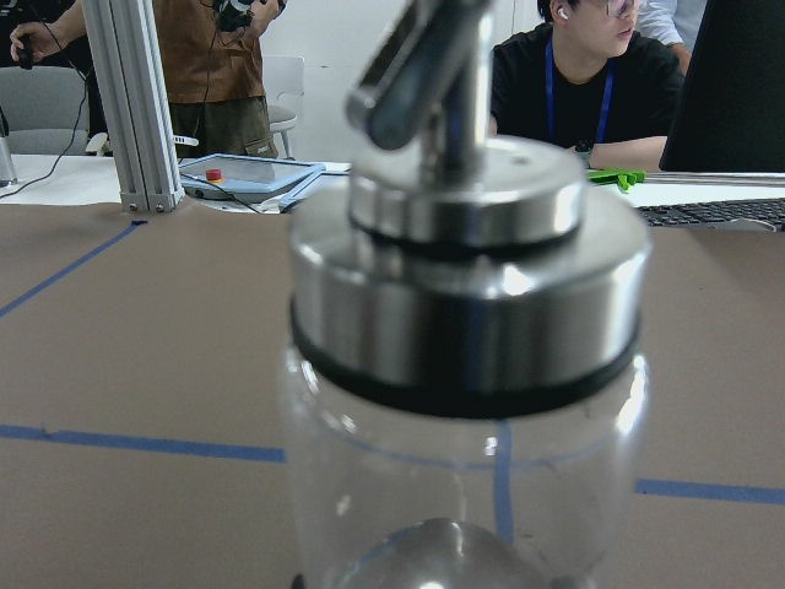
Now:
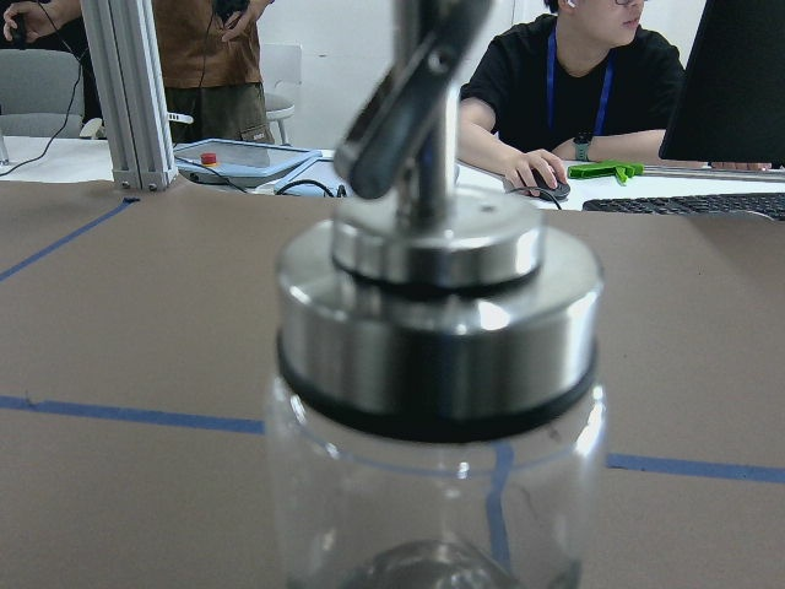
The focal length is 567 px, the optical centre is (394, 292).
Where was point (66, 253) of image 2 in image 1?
[77, 278]
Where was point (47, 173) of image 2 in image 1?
[55, 193]
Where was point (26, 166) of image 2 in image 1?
[34, 185]
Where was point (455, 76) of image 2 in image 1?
moved
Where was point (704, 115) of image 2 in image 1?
[703, 127]
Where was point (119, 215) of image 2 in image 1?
[127, 238]
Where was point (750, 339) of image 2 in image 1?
[750, 355]
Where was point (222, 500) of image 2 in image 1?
[233, 529]
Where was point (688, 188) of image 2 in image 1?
[690, 195]
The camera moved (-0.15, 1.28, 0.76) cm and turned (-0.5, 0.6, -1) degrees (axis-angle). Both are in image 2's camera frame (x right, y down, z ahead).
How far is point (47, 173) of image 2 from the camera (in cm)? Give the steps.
In image 1: (55, 193)
Lens distortion: small
Without the rotation = (55, 193) rotated by (0.5, -0.6, 1) degrees = (48, 181)
Parallax in y = 181 − 173 = 8 px, too small to triangulate
Depth ≈ 112.4 cm
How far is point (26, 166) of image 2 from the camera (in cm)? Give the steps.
In image 1: (34, 185)
Lens distortion: small
Without the rotation = (34, 185) rotated by (0.5, -0.6, 1) degrees = (27, 173)
Parallax in y = 173 − 166 = 7 px, too small to triangulate
Depth ≈ 116.7 cm
